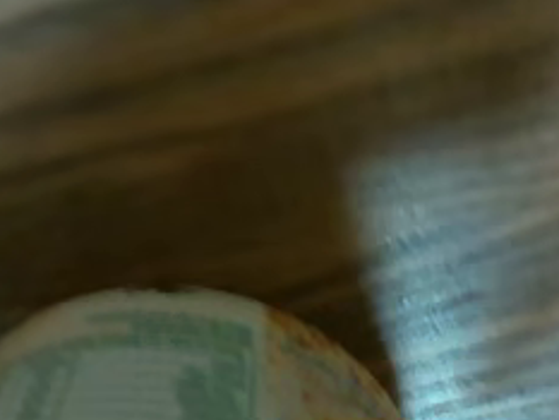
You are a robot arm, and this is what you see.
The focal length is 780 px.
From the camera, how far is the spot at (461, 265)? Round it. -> 10cm
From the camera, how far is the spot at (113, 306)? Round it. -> 10cm
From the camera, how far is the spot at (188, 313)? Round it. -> 9cm
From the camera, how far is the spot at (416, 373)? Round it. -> 11cm
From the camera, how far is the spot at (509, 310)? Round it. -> 10cm
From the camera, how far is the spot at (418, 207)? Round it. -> 10cm
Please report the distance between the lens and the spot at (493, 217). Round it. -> 10cm
